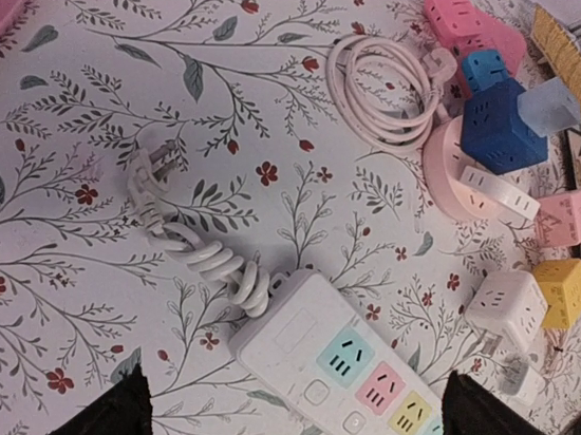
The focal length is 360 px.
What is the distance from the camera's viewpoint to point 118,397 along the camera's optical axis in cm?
7.8

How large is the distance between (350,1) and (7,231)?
354mm

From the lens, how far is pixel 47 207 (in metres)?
0.201

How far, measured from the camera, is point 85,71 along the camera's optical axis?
218 millimetres

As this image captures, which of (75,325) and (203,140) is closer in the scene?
(75,325)

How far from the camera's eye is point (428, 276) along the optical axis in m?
0.298

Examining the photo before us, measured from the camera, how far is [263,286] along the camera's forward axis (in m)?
0.216

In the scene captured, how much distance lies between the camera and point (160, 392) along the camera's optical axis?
0.695 feet

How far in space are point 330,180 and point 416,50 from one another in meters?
0.185

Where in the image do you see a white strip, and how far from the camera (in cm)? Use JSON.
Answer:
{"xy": [331, 373], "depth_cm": 22.3}

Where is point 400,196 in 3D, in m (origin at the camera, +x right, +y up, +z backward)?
(0.094, 0.018, -0.297)

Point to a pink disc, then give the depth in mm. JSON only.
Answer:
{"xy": [449, 169], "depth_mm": 284}

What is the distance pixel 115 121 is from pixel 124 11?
9.8 centimetres

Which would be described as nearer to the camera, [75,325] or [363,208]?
[75,325]

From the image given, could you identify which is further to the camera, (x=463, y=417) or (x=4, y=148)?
(x=4, y=148)

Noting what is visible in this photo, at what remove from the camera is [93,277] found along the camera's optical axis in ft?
0.681

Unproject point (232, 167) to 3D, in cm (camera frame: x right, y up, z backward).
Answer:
(-4.1, 3.5, -25.0)

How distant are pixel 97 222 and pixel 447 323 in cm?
29.9

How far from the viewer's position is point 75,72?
8.49 inches
